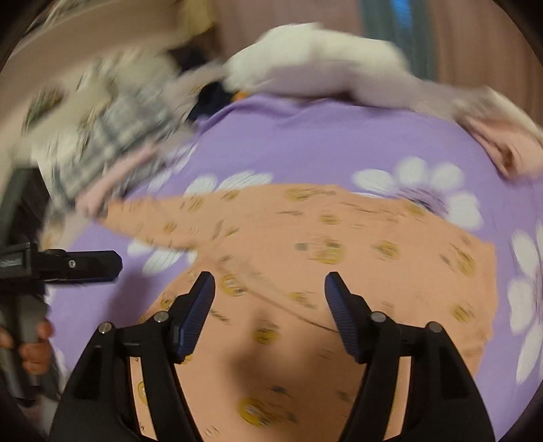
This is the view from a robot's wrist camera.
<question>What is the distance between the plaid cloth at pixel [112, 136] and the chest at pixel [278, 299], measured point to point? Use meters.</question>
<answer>About 0.838 m apart.</answer>
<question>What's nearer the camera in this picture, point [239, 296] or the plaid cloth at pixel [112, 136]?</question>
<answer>point [239, 296]</answer>
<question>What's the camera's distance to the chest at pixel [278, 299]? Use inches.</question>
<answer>Roughly 7.6 in.</answer>
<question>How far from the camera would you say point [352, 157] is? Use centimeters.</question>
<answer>Somewhere near 35.3 cm.</answer>
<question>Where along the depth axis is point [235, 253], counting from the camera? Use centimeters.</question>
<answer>Point [235, 253] sits about 24.3 cm away.</answer>
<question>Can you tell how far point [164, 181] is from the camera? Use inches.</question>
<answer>The camera is 17.9 in from point [164, 181].</answer>
